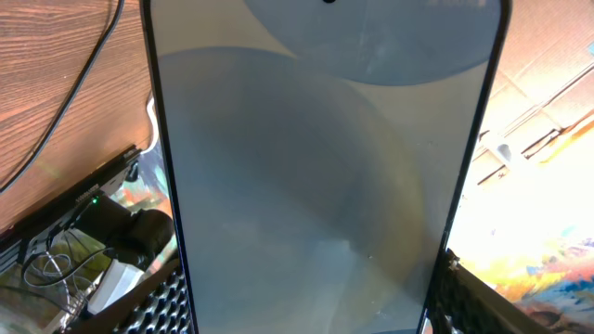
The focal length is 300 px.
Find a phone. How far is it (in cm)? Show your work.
Pixel: (322, 93)
Edge pixels: (166, 167), (468, 167)
Size in pixels = 468 - 166 = 302 px
True size ≈ 7.3 cm
Distance = focal length × true size / size in pixels = 300 × 7.3 / 302 = 7.3 cm
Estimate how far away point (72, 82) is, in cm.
30.2
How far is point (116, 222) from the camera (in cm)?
45.6
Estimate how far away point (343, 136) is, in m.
0.07
